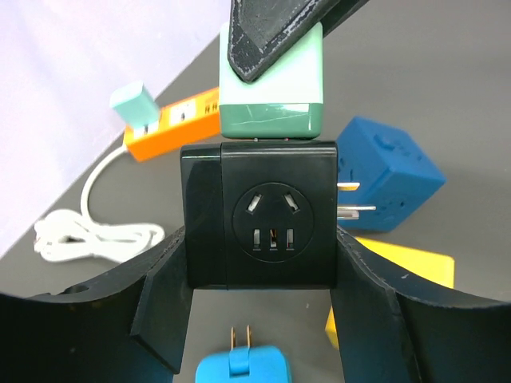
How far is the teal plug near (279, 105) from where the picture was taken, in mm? 118 millimetres.
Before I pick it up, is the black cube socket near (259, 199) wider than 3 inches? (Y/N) N.
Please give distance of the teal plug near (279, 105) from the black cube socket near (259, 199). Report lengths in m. 0.036 metres.
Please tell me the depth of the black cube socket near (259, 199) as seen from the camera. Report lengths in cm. 11.7 centimetres.
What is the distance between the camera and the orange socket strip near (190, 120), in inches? 14.5 inches.
